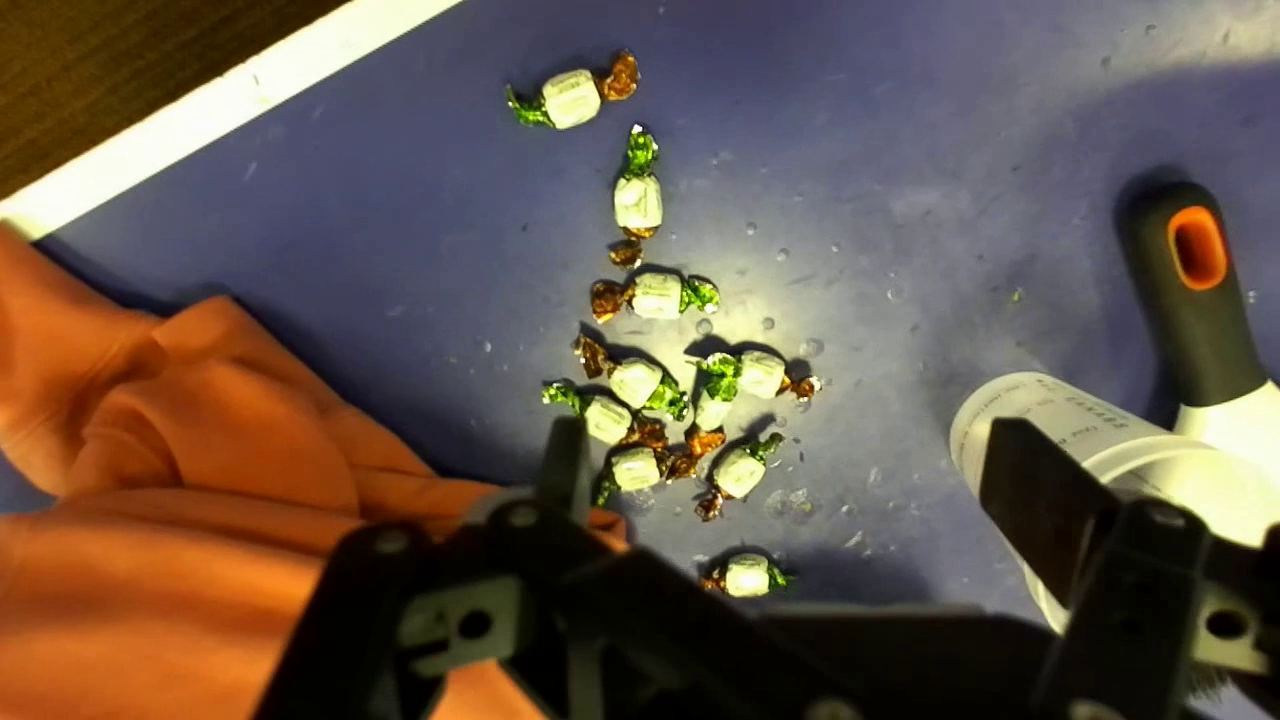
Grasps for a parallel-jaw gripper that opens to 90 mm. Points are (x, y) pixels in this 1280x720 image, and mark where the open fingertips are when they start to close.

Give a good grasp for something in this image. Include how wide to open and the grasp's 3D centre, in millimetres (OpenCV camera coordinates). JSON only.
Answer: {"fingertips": [[541, 49], [566, 154]], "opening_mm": 42, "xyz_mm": [-38, -108, 304]}

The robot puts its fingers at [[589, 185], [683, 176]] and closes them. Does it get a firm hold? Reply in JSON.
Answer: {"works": true}

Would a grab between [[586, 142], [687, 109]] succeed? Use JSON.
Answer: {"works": false, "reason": "slips"}

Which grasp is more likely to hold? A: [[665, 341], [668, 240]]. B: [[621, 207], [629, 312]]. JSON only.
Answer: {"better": "A", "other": "blocked"}

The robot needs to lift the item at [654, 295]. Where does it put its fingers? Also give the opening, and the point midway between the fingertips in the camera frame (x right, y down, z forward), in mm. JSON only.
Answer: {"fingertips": [[662, 256], [663, 326]], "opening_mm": 33, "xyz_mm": [8, -32, 335]}

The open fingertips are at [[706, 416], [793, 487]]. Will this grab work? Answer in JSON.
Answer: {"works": false, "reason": "blocked"}

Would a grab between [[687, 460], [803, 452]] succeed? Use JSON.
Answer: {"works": false, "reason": "blocked"}

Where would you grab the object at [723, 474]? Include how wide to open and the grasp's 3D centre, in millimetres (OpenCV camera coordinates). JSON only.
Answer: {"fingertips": [[706, 495], [786, 415]], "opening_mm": 58, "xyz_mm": [49, 47, 366]}

